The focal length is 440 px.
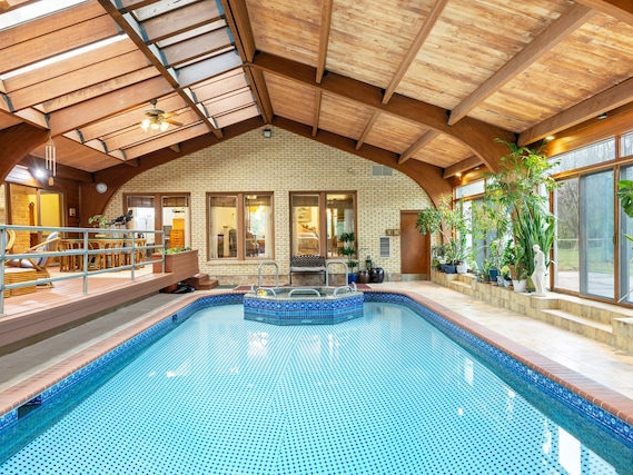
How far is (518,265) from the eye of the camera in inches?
273

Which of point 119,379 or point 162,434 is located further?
point 119,379

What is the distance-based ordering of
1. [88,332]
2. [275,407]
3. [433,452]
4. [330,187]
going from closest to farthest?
1. [433,452]
2. [275,407]
3. [88,332]
4. [330,187]

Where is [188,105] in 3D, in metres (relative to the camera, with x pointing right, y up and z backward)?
(-2.55, 2.64, -8.67)

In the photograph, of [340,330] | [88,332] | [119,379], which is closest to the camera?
[119,379]

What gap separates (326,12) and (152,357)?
457 cm

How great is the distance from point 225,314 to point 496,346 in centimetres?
498

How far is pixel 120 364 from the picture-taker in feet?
15.9

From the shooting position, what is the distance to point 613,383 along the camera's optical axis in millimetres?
3491

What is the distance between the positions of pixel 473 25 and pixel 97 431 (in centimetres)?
535

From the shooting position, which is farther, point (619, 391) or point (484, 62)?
point (484, 62)

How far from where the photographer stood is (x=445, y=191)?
11.6 meters

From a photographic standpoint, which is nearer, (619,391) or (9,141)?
(619,391)

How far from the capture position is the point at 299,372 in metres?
4.65

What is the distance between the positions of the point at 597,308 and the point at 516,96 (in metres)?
3.06

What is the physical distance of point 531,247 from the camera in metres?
6.75

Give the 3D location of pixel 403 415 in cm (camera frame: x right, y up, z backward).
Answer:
(70, -143, -351)

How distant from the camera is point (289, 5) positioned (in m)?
5.59

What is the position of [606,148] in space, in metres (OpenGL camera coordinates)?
(3.94, 1.21, -5.99)

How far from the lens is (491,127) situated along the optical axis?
7.55 m

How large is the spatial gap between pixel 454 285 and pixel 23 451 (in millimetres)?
8536

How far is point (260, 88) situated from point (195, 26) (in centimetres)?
311

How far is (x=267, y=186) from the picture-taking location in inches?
459
